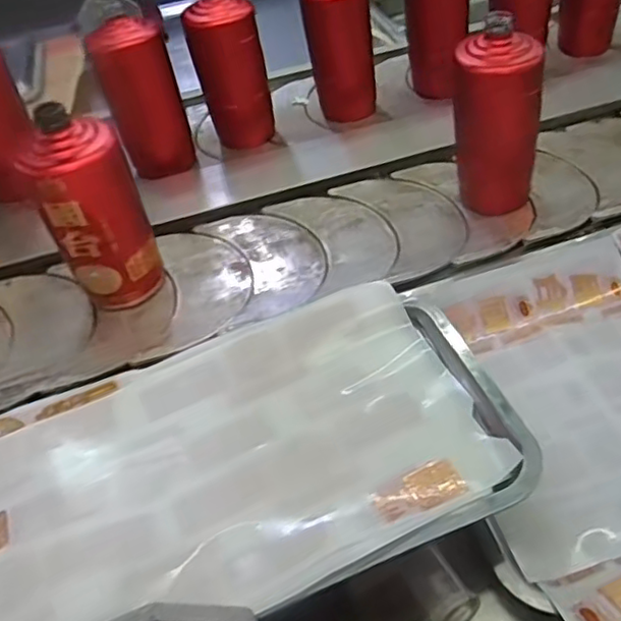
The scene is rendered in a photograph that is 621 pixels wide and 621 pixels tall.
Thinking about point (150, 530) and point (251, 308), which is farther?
point (251, 308)

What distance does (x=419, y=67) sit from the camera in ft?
2.742

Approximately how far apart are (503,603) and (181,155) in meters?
0.592

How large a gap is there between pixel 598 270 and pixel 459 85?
217 mm

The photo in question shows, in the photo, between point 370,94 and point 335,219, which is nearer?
point 335,219

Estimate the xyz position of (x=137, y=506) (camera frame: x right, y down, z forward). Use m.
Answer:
(-0.112, 0.128, 0.446)

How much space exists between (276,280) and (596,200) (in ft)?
1.128

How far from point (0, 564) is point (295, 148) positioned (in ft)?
1.668

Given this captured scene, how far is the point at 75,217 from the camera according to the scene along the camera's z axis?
541 millimetres

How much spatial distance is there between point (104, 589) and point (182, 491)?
7.4 cm

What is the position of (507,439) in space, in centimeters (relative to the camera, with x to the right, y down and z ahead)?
(13.1, 8.5, 42.2)

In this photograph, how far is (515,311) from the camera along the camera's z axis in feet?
1.854

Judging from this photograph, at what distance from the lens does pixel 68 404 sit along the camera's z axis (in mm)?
516

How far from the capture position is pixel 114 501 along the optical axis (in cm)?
45.1

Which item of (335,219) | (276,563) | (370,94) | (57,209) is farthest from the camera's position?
(370,94)

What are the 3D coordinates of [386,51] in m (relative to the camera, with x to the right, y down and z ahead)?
(0.125, -0.430, 1.025)

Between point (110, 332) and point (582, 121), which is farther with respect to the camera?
point (582, 121)

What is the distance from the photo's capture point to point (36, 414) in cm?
51.3

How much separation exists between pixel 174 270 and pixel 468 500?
382mm

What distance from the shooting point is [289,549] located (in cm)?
39.6

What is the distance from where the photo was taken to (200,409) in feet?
1.610

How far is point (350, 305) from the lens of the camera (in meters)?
0.535

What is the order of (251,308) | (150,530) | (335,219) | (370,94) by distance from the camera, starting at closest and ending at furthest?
(150,530) < (251,308) < (335,219) < (370,94)
